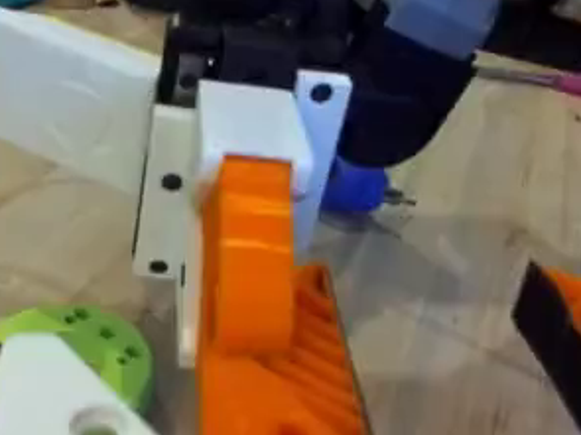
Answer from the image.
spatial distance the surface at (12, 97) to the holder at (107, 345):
0.138 meters
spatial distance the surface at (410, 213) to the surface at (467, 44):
0.226 meters
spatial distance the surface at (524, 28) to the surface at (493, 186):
1.282 meters
